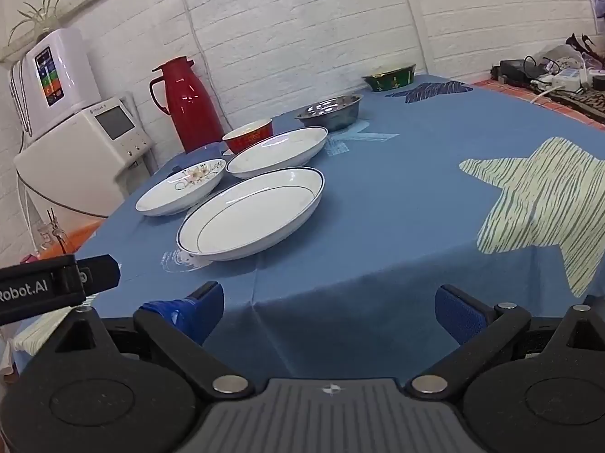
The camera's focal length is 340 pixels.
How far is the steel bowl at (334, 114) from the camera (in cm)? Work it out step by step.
Physical span ≈ 11.1 cm
Edge pixels: (303, 123), (358, 107)
Span in pixels = √((358 − 303)² + (123 − 107)²) = 57 px
Distance = focal length × physical span / span in pixels = 340 × 11.1 / 57 = 66.2 cm
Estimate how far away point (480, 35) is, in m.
0.988
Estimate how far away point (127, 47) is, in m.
0.909
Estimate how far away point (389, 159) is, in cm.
44.4
